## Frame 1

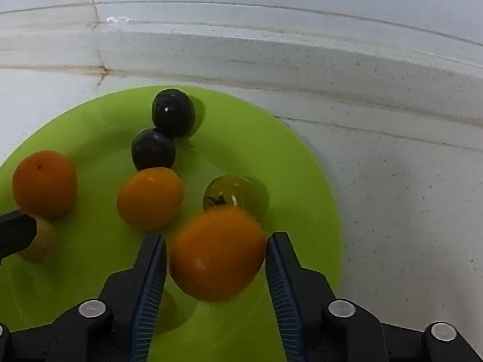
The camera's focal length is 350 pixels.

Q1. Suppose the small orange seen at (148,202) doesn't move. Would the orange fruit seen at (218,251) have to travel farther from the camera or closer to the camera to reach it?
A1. farther

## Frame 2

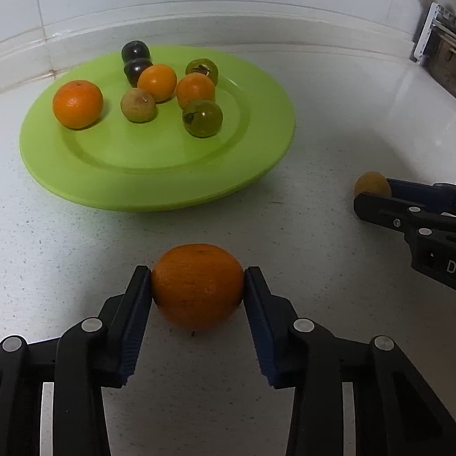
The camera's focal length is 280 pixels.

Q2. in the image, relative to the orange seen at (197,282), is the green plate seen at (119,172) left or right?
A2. left

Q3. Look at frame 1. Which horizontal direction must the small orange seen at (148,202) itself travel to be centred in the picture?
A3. right

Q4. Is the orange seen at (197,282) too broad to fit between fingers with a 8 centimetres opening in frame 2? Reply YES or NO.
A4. NO.

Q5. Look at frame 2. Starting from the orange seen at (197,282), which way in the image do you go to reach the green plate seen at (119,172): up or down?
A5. up

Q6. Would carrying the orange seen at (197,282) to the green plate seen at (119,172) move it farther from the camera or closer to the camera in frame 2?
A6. farther

